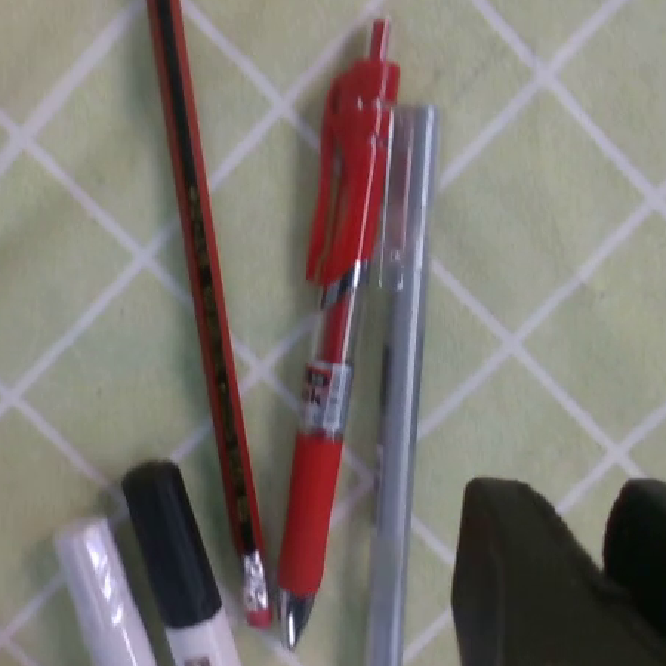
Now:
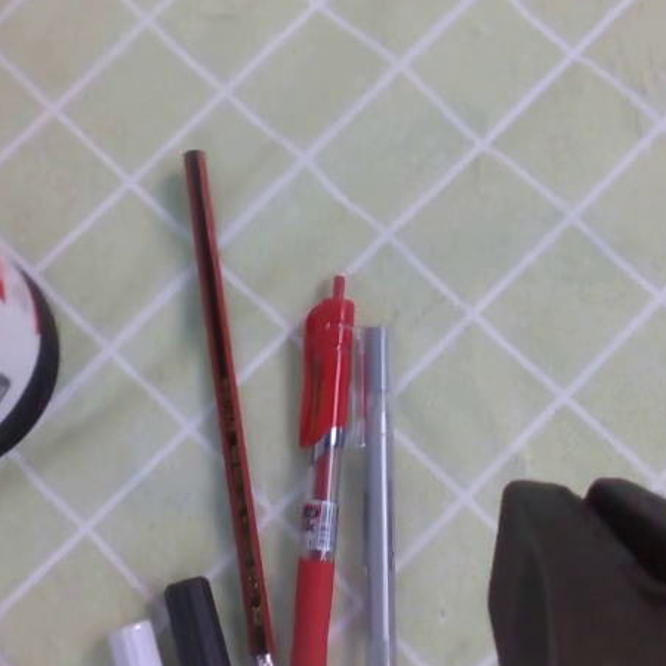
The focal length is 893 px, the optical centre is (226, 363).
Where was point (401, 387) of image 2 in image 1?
[439, 189]
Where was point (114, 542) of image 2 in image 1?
[53, 411]
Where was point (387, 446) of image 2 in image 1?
[421, 284]
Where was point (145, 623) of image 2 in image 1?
[100, 523]
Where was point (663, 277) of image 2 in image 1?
out of view
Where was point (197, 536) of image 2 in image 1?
[162, 401]
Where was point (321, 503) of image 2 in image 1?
[332, 368]
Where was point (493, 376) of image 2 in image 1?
[567, 177]
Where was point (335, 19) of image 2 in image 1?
out of view
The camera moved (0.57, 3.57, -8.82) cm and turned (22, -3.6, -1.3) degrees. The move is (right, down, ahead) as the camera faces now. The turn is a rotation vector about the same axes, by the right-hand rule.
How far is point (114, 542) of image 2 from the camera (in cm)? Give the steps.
Match in image 1: (53, 411)
Lens distortion: small
With the camera's turn undone = (53, 411) rotated by (-22, 3.6, 1.3) degrees = (92, 774)
Parallax in y = 774 - 542 = 232 px
Pixels from centre = 774 - 363 = 411 px
Depth = (focal length * move down - pixels from centre * move ahead) / parallax = (893 * 3.57 - 411 * (-8.82)) / 232 = (3188.01 - (-3625.02)) / 232 = 6813.03 / 232 = 29.4 cm
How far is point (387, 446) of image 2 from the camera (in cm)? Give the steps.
Match in image 1: (421, 284)
Lens distortion: small
With the camera's turn undone = (421, 284) rotated by (-22, 3.6, 1.3) degrees = (489, 642)
Parallax in y = 642 - 446 = 196 px
Pixels from centre = 642 - 363 = 279 px
Depth = (focal length * move down - pixels from centre * move ahead) / parallax = (893 * 3.57 - 279 * (-8.82)) / 196 = (3188.01 - (-2460.78)) / 196 = 5648.79 / 196 = 28.8 cm
